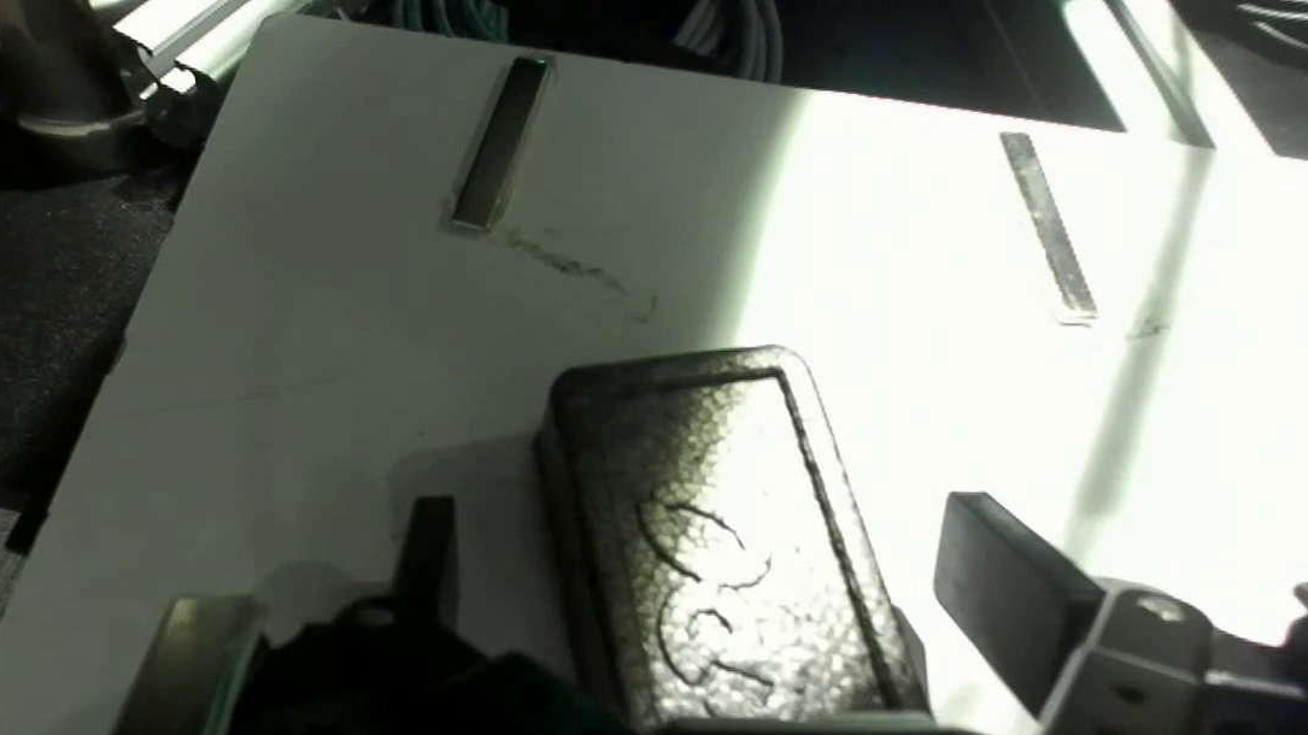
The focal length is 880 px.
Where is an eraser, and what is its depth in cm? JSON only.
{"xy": [713, 507], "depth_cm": 15.2}
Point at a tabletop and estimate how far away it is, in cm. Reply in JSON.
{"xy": [315, 313], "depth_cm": 20.6}
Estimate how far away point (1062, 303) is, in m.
0.212
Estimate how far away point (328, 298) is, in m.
0.208
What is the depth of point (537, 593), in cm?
17.3
